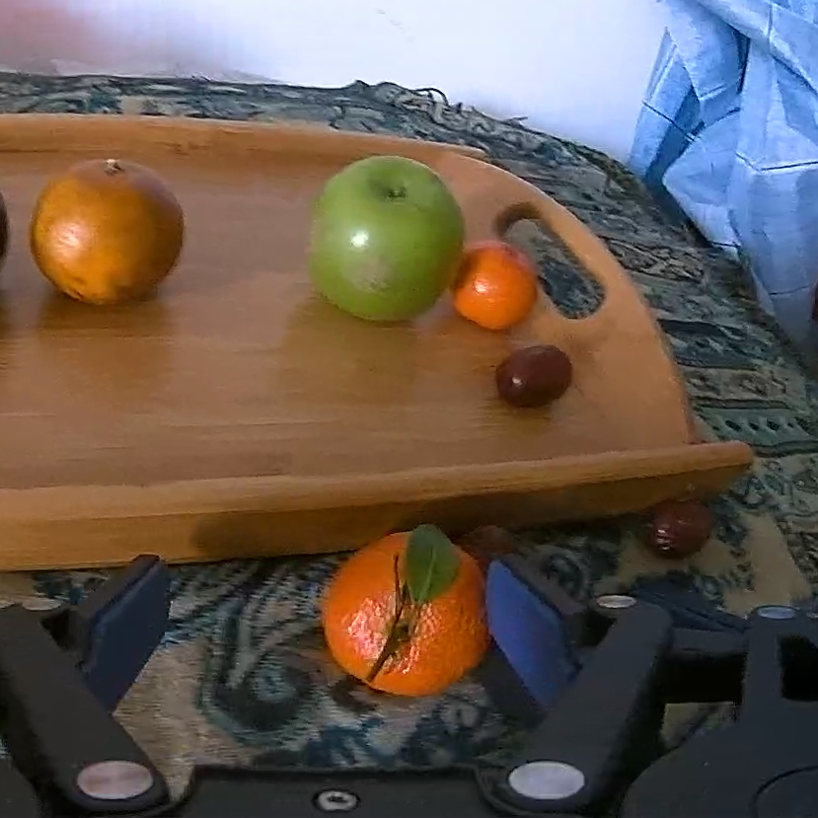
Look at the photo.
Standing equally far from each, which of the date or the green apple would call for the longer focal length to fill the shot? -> the date
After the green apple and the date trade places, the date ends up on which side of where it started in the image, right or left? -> left
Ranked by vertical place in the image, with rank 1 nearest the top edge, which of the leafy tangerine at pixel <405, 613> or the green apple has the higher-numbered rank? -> the leafy tangerine
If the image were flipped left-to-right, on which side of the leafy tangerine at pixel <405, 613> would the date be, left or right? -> left
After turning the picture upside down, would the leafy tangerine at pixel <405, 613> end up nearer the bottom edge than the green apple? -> no
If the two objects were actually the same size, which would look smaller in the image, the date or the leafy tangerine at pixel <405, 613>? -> the date
